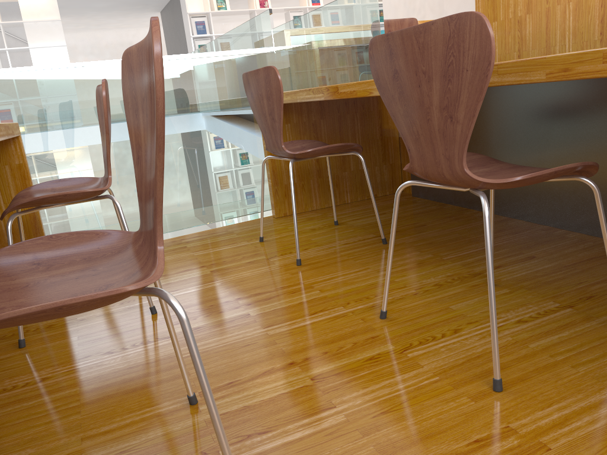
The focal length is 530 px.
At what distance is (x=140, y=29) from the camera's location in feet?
37.4

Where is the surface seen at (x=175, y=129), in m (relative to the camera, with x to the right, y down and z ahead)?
(-0.58, -0.45, 2.39)

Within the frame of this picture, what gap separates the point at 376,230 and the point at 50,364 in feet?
4.37

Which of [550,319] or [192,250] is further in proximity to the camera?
[192,250]

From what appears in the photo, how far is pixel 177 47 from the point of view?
8943 mm

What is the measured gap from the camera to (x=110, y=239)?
90cm

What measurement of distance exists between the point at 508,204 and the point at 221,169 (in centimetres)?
130

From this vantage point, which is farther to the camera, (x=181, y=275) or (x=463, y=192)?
(x=463, y=192)

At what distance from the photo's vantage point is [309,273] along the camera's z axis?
1.78 metres

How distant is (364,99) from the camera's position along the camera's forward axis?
2.72 metres

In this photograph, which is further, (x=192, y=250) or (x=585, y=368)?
(x=192, y=250)

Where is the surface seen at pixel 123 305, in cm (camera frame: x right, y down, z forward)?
(-58, 25, 169)

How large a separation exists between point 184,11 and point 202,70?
247 inches

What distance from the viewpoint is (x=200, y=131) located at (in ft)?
8.03

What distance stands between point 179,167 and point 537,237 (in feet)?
5.08

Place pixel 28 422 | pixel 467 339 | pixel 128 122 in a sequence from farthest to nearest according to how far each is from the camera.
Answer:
pixel 467 339 → pixel 28 422 → pixel 128 122

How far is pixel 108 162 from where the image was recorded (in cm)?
156

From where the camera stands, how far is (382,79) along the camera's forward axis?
117 centimetres

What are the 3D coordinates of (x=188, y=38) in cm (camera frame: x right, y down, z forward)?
(-177, -290, 806)

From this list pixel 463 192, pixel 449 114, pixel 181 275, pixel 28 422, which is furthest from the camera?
pixel 463 192

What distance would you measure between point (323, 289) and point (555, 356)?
27.7 inches

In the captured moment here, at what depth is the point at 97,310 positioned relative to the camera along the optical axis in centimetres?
167

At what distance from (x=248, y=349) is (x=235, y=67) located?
1.60m
